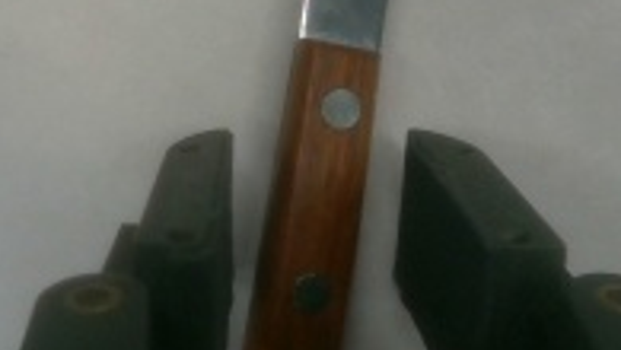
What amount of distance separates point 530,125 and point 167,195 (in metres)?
0.064

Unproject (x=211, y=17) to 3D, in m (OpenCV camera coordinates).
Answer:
(-0.016, -0.026, 0.113)

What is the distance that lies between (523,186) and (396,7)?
36 mm

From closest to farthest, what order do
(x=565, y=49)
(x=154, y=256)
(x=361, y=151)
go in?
(x=154, y=256) → (x=361, y=151) → (x=565, y=49)

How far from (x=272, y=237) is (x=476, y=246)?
33mm

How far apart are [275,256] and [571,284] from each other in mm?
40

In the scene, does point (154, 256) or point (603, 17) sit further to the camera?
point (603, 17)

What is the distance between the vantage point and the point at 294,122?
0.342 feet

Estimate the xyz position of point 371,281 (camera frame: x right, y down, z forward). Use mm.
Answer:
(10, 17, 115)

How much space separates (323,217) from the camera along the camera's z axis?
0.101 m

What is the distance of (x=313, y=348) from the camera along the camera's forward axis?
10.4 centimetres

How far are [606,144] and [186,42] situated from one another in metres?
0.071

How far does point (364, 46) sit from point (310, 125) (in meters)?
0.016

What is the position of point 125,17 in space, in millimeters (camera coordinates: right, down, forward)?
(-31, -26, 112)

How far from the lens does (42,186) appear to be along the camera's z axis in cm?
11.2

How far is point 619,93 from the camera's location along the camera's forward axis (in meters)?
0.116

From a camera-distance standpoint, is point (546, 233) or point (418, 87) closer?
point (546, 233)

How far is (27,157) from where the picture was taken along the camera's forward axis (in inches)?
4.39

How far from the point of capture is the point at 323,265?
0.103 metres

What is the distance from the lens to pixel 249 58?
11.3cm

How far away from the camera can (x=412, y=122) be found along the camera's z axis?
0.115m

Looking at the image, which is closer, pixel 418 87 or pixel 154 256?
pixel 154 256

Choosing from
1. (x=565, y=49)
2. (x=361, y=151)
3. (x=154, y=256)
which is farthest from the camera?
(x=565, y=49)
